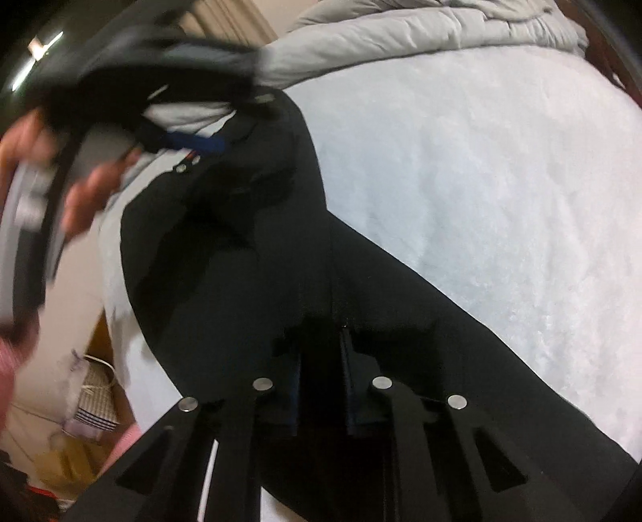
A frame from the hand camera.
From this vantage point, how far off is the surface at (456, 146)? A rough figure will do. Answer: Approx. 21 cm
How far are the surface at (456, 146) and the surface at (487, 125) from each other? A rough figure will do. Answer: Approx. 8 cm
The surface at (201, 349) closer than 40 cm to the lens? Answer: Yes
